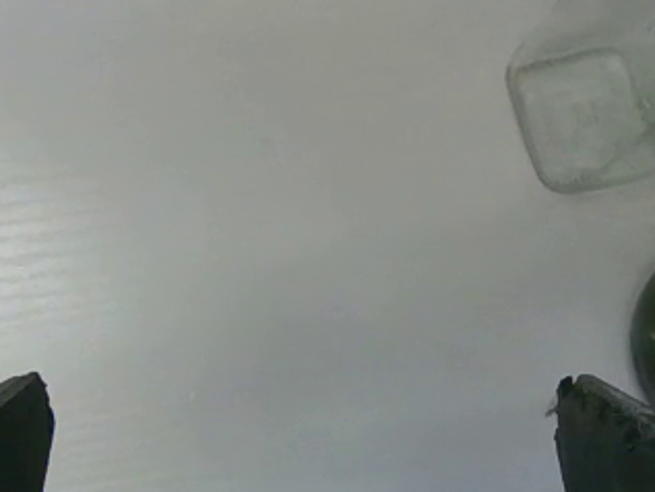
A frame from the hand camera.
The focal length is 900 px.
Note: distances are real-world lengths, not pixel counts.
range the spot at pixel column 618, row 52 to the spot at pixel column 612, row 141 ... 3.1 centimetres
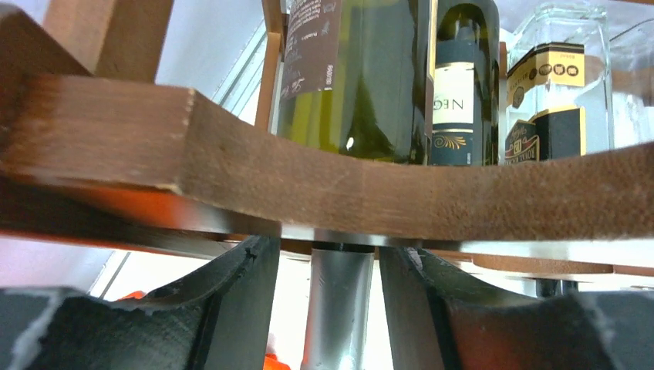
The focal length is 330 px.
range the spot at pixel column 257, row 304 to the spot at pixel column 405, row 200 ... 6.0 centimetres
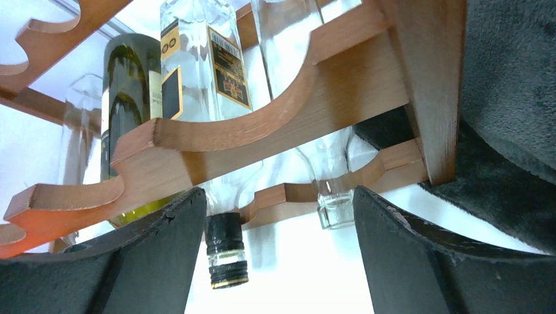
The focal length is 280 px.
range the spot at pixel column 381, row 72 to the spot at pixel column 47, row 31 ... 33.9 centimetres
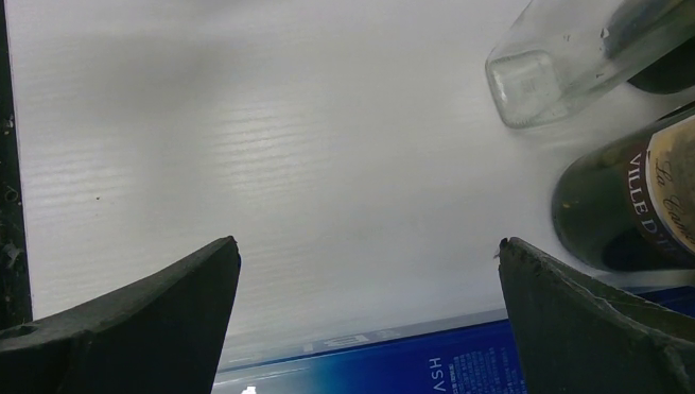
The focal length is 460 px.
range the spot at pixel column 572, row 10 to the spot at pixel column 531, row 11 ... 2.7 centimetres
